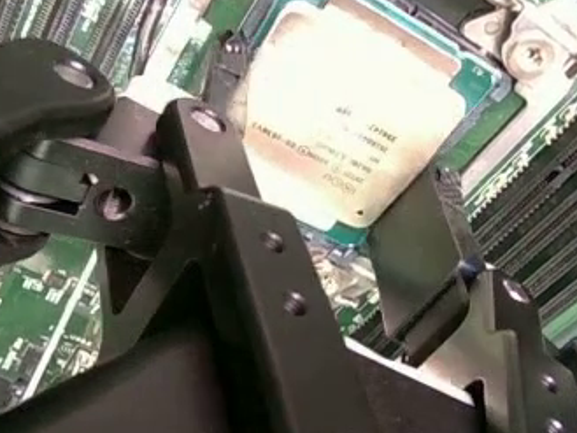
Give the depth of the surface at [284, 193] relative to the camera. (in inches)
I'd estimate 6.1 inches.
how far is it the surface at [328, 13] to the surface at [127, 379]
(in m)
It comes to 0.087 meters.
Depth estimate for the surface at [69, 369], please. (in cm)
20.2 centimeters, roughly.
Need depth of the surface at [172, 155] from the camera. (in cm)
11.1 centimeters, roughly.
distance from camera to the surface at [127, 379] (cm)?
I'd say 7.0 centimeters.
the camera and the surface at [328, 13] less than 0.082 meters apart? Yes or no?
no
